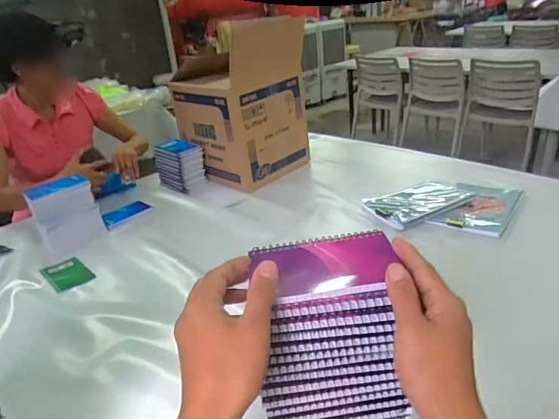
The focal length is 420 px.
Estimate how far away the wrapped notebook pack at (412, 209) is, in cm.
98.5
